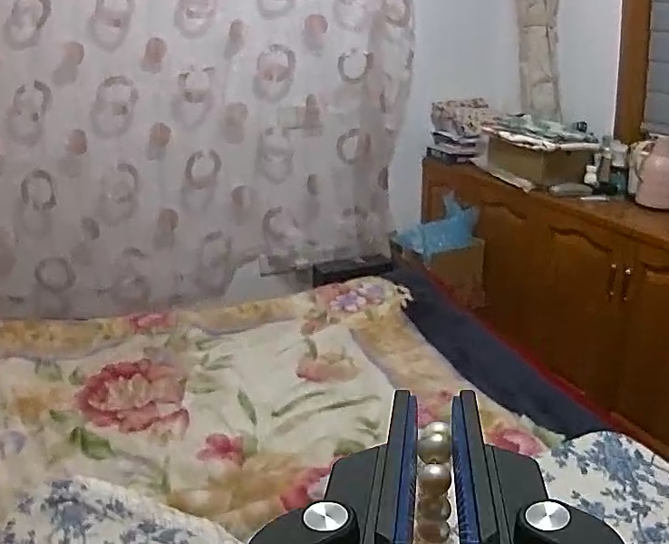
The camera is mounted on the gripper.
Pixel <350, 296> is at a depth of 1578 millimetres.
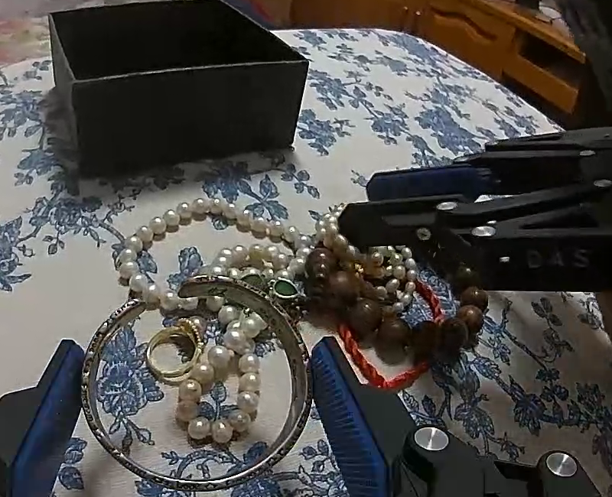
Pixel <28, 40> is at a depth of 1002 millimetres.
